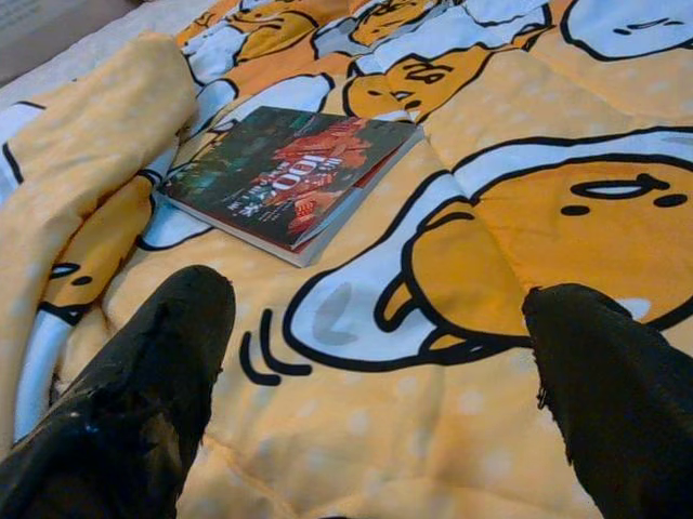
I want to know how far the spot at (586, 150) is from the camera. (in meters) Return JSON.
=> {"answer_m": 0.25}
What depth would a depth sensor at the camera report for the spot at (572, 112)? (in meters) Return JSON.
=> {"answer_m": 0.28}
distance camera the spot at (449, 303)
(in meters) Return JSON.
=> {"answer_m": 0.22}
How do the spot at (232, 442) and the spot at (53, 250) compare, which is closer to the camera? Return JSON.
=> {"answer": "spot at (232, 442)"}
